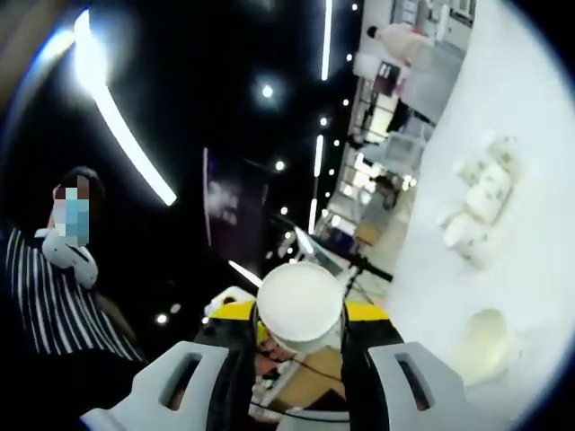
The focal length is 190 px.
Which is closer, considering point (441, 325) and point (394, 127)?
point (441, 325)

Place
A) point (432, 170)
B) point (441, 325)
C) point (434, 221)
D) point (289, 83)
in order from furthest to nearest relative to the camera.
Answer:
point (289, 83) > point (432, 170) > point (434, 221) > point (441, 325)

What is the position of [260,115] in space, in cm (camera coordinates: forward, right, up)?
(273.0, -59.1, 167.9)

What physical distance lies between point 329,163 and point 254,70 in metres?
3.886

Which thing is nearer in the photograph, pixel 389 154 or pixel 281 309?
pixel 281 309

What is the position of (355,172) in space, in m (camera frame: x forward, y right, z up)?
(5.622, 1.792, 1.432)

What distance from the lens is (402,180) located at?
483.7 cm

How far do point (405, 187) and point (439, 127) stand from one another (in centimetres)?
456.4

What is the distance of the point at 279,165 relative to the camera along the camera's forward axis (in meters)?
3.732

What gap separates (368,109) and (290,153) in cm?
316.2

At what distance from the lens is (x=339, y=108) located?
452.8cm

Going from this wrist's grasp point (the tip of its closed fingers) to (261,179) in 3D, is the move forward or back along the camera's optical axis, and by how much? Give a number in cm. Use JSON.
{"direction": "forward", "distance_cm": 51.8}

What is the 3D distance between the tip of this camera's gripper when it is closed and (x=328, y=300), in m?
0.027

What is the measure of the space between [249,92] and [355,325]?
302.1 cm

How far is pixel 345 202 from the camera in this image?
5.752 meters

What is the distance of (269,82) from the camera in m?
2.444

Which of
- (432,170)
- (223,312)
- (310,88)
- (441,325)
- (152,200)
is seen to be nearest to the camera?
(223,312)

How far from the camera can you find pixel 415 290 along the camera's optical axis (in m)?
0.385

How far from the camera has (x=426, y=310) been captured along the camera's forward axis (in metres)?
0.287

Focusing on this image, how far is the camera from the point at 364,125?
5.130 meters

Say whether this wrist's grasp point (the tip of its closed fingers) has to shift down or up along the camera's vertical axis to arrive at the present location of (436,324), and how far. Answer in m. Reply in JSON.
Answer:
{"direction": "down", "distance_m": 0.128}

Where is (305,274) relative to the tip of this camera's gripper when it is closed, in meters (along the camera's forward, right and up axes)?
(-0.012, -0.006, 0.021)

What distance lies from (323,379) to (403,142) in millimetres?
2450

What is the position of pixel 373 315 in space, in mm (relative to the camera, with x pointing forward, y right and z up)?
(85, 40, -51)

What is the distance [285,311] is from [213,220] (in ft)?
2.905

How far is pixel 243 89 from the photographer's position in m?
2.188

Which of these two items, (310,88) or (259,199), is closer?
(259,199)
